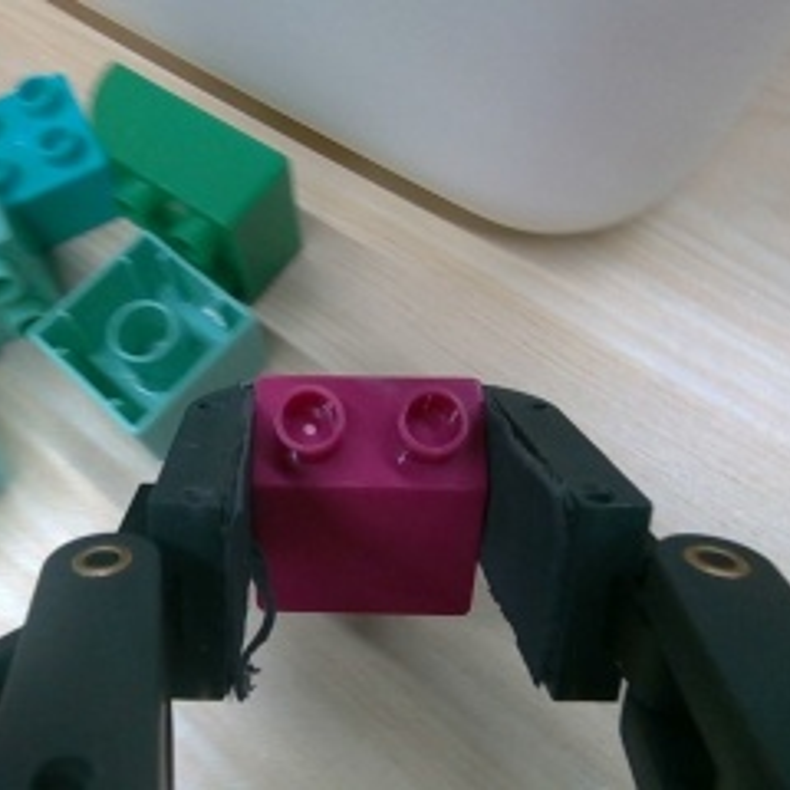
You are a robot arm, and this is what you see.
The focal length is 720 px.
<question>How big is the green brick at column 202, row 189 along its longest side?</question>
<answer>51 mm</answer>
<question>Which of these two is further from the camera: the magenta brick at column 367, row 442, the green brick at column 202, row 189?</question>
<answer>The green brick</answer>
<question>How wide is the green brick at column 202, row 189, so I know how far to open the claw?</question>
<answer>25 mm</answer>
